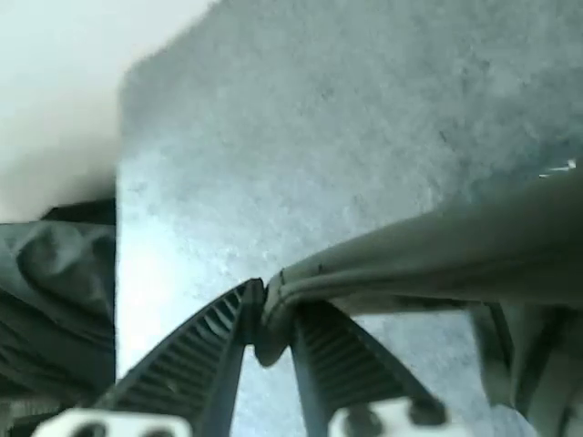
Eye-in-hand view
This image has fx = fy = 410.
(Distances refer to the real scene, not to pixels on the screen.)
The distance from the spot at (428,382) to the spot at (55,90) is 60.0 cm.
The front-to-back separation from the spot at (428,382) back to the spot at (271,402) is 7.2 cm.
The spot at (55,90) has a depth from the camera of 58.0 cm.
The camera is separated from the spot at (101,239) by 53.2 cm.
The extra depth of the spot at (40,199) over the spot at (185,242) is 35.9 cm.
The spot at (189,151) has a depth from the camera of 44.1 cm.
